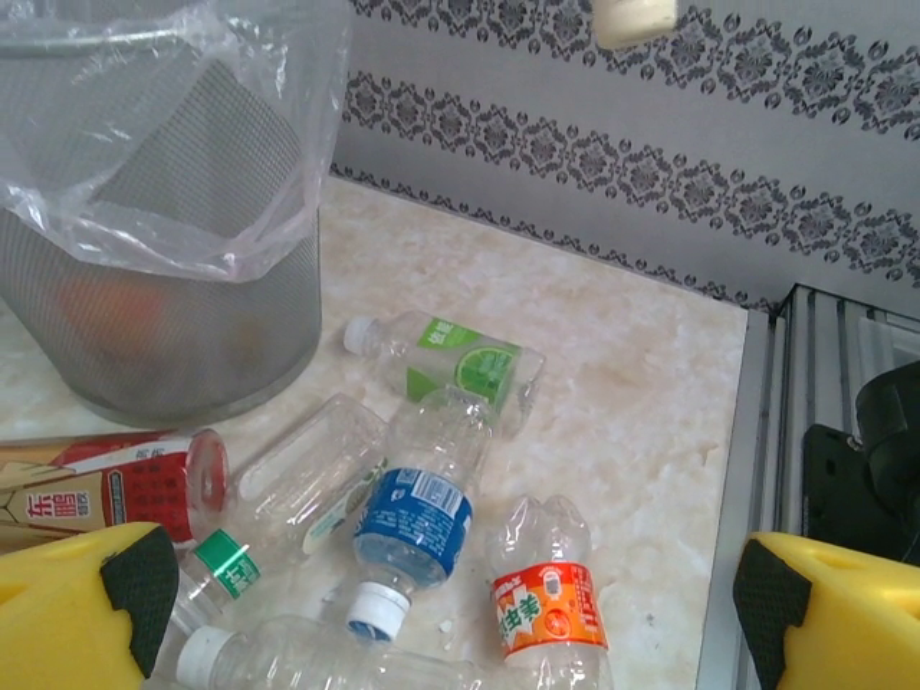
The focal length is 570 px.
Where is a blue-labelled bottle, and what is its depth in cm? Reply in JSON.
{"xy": [410, 535], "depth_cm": 31.6}
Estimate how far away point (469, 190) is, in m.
0.730
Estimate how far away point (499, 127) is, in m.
0.659
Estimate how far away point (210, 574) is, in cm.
30.8
